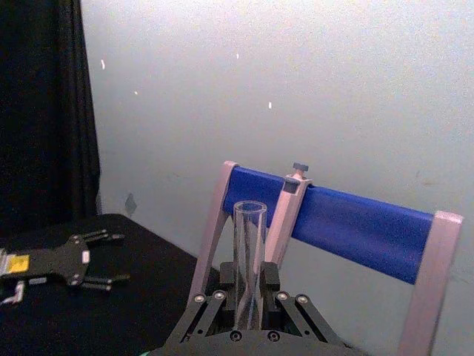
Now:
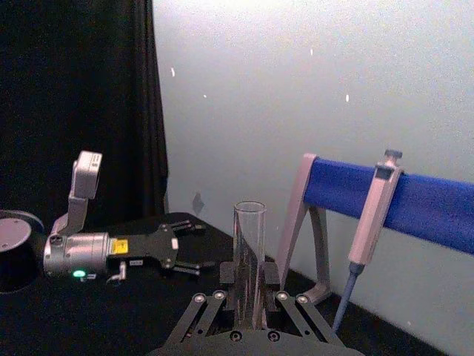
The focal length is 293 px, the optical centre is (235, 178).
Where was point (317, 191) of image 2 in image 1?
[235, 200]
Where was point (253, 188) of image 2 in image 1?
[184, 190]
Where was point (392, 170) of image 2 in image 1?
[298, 184]
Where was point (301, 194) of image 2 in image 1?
[220, 202]
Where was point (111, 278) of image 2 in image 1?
[3, 301]
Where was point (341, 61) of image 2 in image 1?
[265, 68]
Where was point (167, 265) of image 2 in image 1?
[74, 282]
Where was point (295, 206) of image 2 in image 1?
[215, 214]
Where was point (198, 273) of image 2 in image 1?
[109, 288]
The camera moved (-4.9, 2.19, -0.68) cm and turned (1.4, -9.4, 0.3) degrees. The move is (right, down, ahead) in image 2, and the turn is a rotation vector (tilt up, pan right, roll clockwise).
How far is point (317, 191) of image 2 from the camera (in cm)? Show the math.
Match in image 1: (235, 200)
Lens distortion: small
Without the rotation = (235, 200) rotated by (-1.4, 9.4, -0.3) degrees = (284, 207)
Disparity in x = 284 - 317 = -33 px
Pixels from centre = 284 - 235 = 49 px
Depth = (focal length * move right - pixels from centre * move ahead) / disparity = (293 * (-4.9) - 49 * (-0.68)) / (-33) = (-1435.7 - (-33.32)) / (-33) = -1402.38 / (-33) = 42.5 cm
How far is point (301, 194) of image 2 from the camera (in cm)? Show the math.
Match in image 1: (220, 202)
Lens distortion: small
Without the rotation = (220, 202) rotated by (-1.4, 9.4, -0.3) degrees = (268, 209)
Disparity in x = 268 - 301 = -33 px
Pixels from centre = 268 - 235 = 33 px
Depth = (focal length * move right - pixels from centre * move ahead) / disparity = (293 * (-4.9) - 33 * (-0.68)) / (-33) = (-1435.7 - (-22.44)) / (-33) = -1413.26 / (-33) = 42.8 cm
